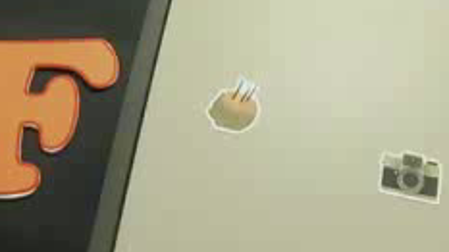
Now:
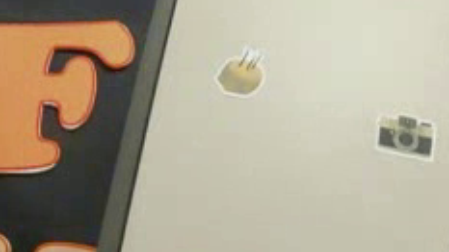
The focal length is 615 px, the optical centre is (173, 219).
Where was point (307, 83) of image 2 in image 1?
[305, 116]
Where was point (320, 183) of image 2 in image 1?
[319, 226]
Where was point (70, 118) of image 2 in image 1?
[51, 141]
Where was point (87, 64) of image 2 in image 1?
[70, 84]
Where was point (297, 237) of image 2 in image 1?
out of view
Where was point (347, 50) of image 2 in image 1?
[349, 80]
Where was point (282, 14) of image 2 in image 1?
[279, 40]
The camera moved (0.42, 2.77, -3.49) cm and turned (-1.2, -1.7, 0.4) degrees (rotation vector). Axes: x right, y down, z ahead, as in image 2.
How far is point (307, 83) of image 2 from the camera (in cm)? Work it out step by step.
In image 1: (305, 116)
Lens distortion: too large to triangulate
Estimated depth ≈ 48.8 cm
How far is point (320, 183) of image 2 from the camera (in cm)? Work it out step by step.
In image 1: (319, 226)
Lens distortion: too large to triangulate
Estimated depth ≈ 46.6 cm
